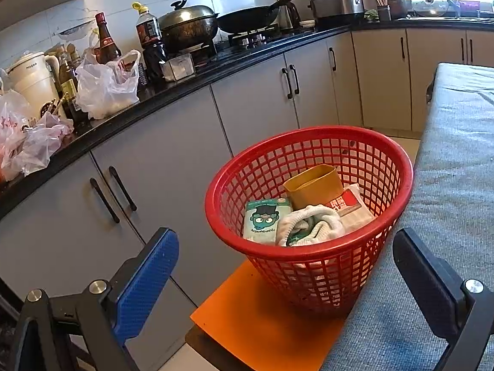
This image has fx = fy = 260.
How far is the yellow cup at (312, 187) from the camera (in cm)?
30.7
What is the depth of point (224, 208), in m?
0.273
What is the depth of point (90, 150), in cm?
46.8
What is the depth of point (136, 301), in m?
0.067
